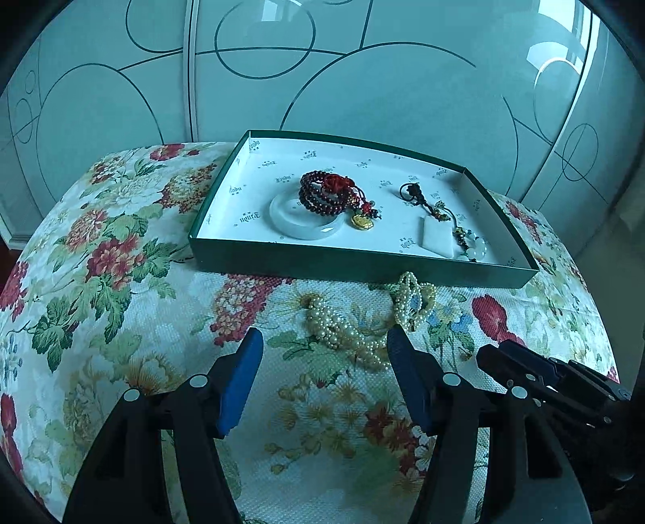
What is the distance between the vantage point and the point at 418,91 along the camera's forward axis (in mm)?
294

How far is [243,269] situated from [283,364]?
0.239ft

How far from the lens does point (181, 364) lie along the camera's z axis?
126mm

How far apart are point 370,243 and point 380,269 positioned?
0.05m

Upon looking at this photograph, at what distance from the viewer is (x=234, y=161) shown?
0.23 m

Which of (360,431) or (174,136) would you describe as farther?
(174,136)

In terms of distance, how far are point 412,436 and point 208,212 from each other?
0.22m

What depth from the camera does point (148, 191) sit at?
22.5cm

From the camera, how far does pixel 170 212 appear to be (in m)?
0.21

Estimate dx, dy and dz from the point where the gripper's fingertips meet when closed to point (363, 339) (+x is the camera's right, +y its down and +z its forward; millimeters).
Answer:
(23, 8, 16)

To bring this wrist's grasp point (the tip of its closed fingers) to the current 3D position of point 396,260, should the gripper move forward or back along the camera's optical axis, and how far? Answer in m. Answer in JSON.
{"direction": "forward", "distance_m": 0.037}

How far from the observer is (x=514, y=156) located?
0.36m

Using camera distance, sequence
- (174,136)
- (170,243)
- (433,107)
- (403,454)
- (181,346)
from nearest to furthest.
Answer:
(403,454) → (181,346) → (170,243) → (433,107) → (174,136)

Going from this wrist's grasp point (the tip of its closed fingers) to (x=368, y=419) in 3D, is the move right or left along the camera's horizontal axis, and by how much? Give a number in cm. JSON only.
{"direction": "right", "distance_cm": 2.6}

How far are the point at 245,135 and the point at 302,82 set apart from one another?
13.6cm

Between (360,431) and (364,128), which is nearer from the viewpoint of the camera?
(360,431)

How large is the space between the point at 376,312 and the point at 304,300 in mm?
52

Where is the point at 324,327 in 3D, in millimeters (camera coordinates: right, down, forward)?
(0, 36, 154)

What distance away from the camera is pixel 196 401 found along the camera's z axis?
0.207 ft

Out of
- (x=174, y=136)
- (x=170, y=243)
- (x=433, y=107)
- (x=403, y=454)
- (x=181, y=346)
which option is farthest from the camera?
(x=174, y=136)

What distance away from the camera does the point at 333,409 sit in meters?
0.13

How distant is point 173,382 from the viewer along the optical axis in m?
0.12

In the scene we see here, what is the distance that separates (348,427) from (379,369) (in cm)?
4.3

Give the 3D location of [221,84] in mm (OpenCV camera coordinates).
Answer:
(-161, -289, 277)

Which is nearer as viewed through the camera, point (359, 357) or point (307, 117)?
point (359, 357)

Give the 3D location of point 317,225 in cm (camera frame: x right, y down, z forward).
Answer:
(-0.6, -3.9, 21.3)

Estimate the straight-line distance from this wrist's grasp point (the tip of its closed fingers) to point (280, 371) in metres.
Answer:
0.04
